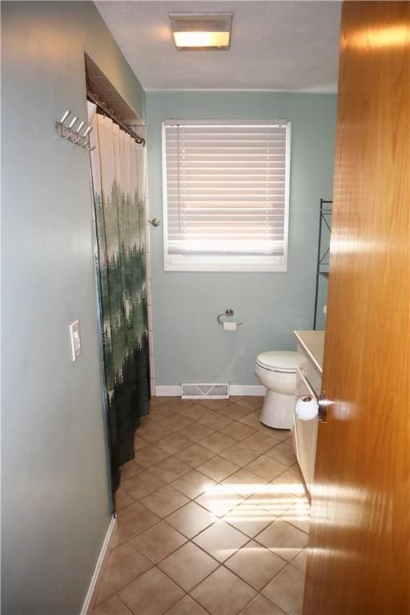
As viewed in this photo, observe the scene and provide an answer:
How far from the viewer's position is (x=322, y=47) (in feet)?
7.79

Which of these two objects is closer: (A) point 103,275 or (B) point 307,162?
(A) point 103,275

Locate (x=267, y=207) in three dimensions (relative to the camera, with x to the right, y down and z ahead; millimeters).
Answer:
(486, -777, 3375)

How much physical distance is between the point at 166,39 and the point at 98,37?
1.65 feet

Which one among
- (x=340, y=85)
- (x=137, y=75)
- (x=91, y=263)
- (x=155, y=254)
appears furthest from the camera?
(x=155, y=254)

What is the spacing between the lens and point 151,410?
11.2 feet

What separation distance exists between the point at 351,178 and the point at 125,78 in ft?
6.68

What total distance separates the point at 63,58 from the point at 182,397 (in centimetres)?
270

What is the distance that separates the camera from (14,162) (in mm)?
1056

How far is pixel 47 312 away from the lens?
1277 mm

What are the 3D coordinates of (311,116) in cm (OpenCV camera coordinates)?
(80, -143, 328)

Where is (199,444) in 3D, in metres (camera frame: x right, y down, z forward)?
(-0.03, 0.91, 2.91)

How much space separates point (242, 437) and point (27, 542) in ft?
6.58

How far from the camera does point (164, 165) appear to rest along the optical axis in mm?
3322

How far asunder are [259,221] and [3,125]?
2561mm

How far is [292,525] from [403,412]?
1.73m

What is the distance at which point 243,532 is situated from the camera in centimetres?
212

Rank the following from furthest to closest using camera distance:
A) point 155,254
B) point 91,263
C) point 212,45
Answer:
point 155,254 → point 212,45 → point 91,263

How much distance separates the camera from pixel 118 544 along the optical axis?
6.70ft

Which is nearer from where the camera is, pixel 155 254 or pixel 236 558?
pixel 236 558

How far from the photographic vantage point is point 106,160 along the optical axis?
2.15m

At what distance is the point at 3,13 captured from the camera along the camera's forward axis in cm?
100

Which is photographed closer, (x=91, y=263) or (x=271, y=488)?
(x=91, y=263)
